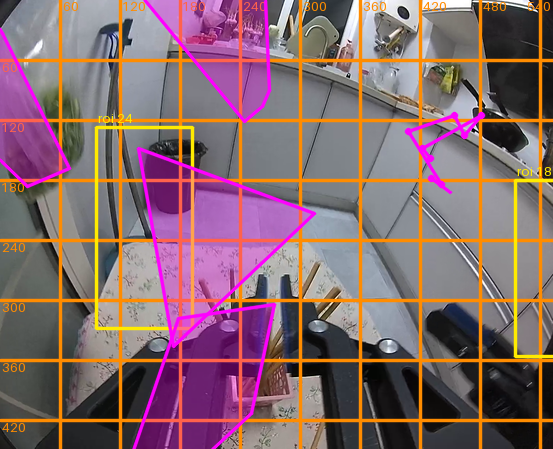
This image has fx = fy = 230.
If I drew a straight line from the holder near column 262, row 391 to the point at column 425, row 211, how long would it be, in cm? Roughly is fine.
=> 92cm
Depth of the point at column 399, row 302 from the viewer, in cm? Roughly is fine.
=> 89cm
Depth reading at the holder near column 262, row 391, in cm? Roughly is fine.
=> 27cm
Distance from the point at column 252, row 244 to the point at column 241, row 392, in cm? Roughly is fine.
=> 77cm
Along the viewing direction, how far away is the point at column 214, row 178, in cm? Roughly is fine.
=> 120cm
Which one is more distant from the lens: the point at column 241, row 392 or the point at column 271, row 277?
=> the point at column 271, row 277
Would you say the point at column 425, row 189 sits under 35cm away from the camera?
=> no
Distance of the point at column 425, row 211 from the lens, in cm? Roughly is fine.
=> 83cm
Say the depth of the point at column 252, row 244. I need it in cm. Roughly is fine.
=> 100cm
